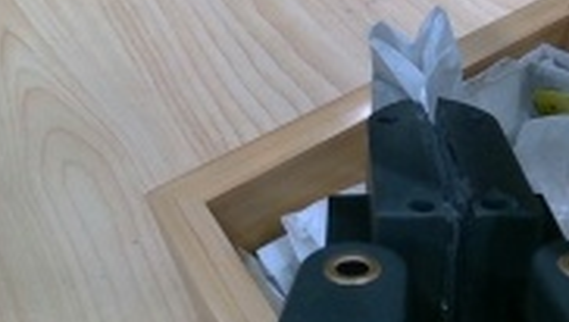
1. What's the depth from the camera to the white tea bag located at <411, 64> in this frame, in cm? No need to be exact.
It's roughly 11cm from the lens.
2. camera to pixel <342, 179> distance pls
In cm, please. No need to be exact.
Maybe 21cm.
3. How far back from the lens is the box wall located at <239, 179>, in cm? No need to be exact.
19cm from the camera.
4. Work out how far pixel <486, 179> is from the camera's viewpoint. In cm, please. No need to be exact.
Its depth is about 8cm.
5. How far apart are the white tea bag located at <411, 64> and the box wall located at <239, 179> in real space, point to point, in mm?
~83mm
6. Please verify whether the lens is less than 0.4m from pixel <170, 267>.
yes
